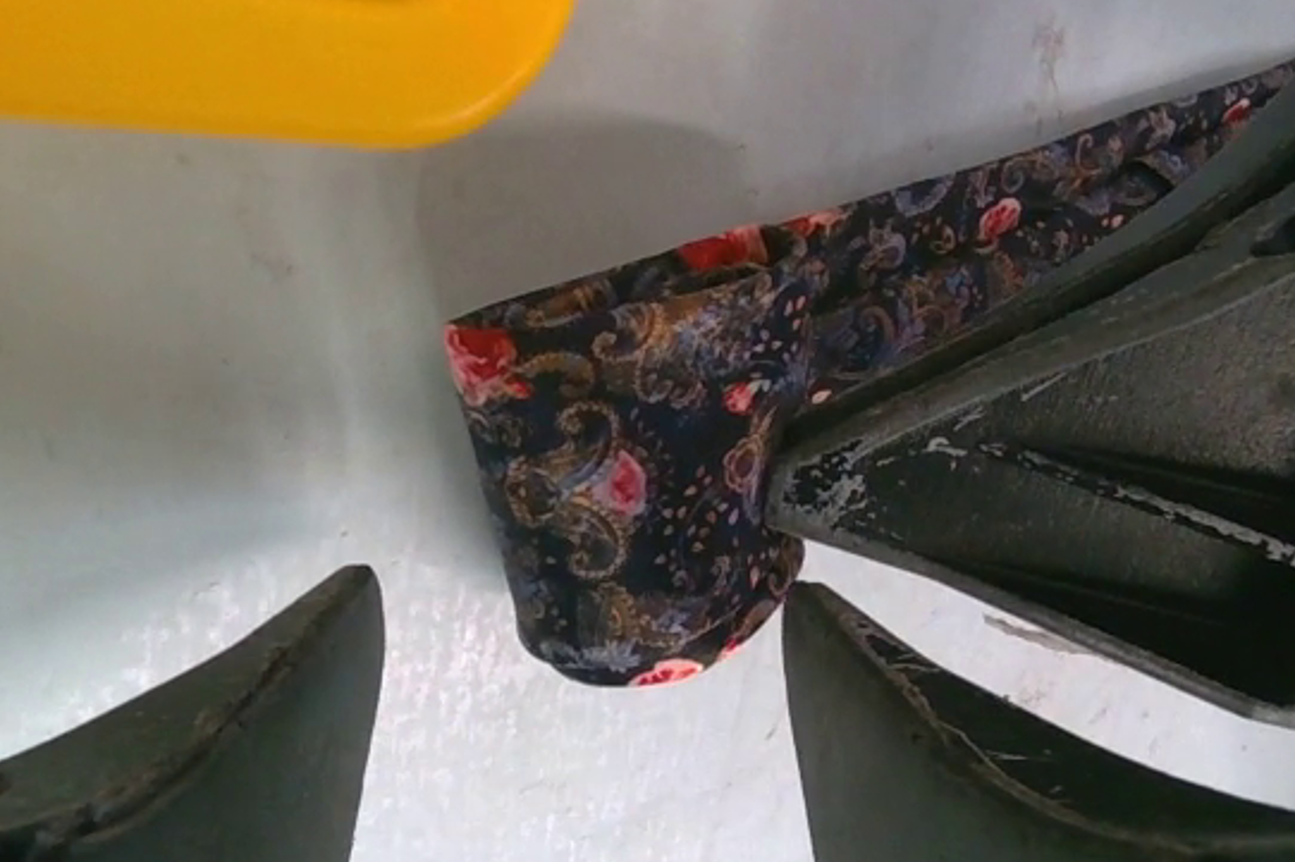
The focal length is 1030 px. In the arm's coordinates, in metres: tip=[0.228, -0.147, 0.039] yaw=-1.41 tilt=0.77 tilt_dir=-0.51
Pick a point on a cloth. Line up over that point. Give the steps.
Cloth: at (636, 376)
Where the gripper would land: (554, 588)
Offset right in the image ≈ 0.010 m
Offset up in the image ≈ 0.032 m
Image right, in the arm's axes = (cos(yaw), sin(yaw)) = (cos(-1.41), sin(-1.41)) = (0.160, -0.987)
Image up, in the arm's axes = (-sin(yaw), cos(yaw)) = (0.987, 0.160)
Move = offset right × image right + offset up × image up = 0.010 × (0.160, -0.987) + 0.032 × (0.987, 0.160) = (0.033, -0.005) m
Target = tip + move = (0.228, -0.147) + (0.033, -0.005) = (0.261, -0.152) m
Distance to move = √(0.033² + (-0.005)²) = 0.033 m
Already lined up (within 0.02 m)? 0.033 ≥ 0.02, so no
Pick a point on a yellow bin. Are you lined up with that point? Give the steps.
Yellow bin: at (304, 22)
Where the gripper would land: (554, 588)
Offset right in the image ≈ -0.042 m
Offset up in the image ≈ 0.073 m
Image right, in the arm's axes = (cos(yaw), sin(yaw)) = (cos(-1.41), sin(-1.41)) = (0.160, -0.987)
Image up, in the arm's axes = (-sin(yaw), cos(yaw)) = (0.987, 0.160)
Move = offset right × image right + offset up × image up = -0.042 × (0.160, -0.987) + 0.073 × (0.987, 0.160) = (0.065, 0.053) m
Target = tip + move = (0.228, -0.147) + (0.065, 0.053) = (0.293, -0.094) m
Distance to move = √(0.065² + 0.053²) = 0.084 m
Lined up (within 0.02 m)? 0.084 ≥ 0.02, so no
